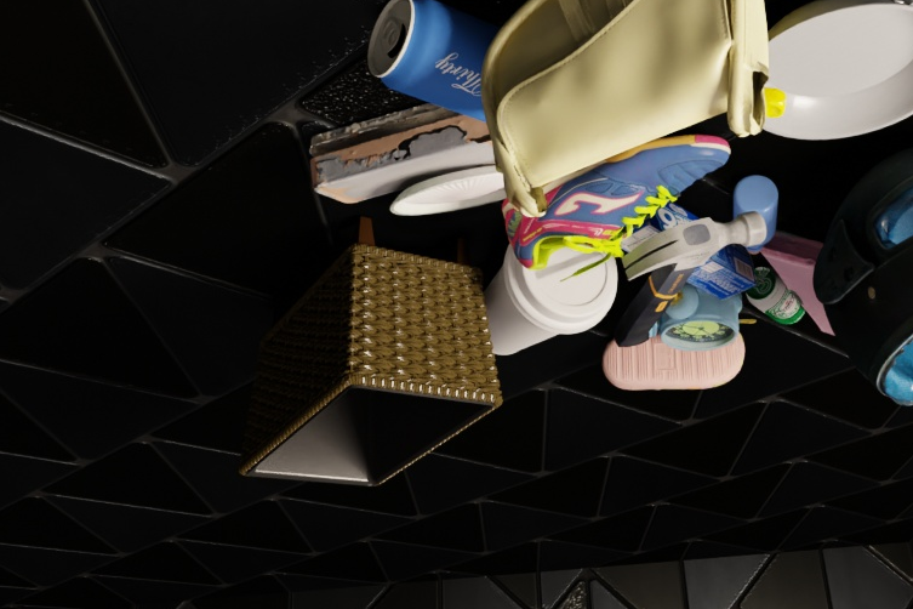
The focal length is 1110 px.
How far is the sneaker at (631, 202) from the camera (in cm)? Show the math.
Opposite edges: (510, 244), (729, 155)
True size parallel to the image plane ≈ 23.8 cm
Apparent size = √((729 − 510)² + (244 − 155)²) = 236 px
Depth = focal length × true size ÷ apparent size = 1110 × 23.8 ÷ 236 = 111.9 cm
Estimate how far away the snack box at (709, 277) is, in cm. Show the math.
Opposite edges: (647, 223), (753, 286)
True size parallel to the image plane ≈ 14.1 cm
Apparent size = √((753 − 647)² + (286 − 223)²) = 123 px
Depth = focal length × true size ÷ apparent size = 1110 × 14.1 ÷ 123 = 127.2 cm
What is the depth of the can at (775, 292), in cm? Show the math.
Opposite edges: (753, 268), (801, 319)
True size parallel to the image plane ≈ 8.9 cm
Apparent size = √((801 − 753)² + (319 − 268)²) = 70 px
Depth = focal length × true size ÷ apparent size = 1110 × 8.9 ÷ 70 = 141.1 cm
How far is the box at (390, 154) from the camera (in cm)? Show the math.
Opposite edges: (312, 177), (487, 127)
True size parallel to the image plane ≈ 17.2 cm
Apparent size = √((487 − 312)² + (177 − 127)²) = 182 px
Depth = focal length × true size ÷ apparent size = 1110 × 17.2 ÷ 182 = 104.9 cm
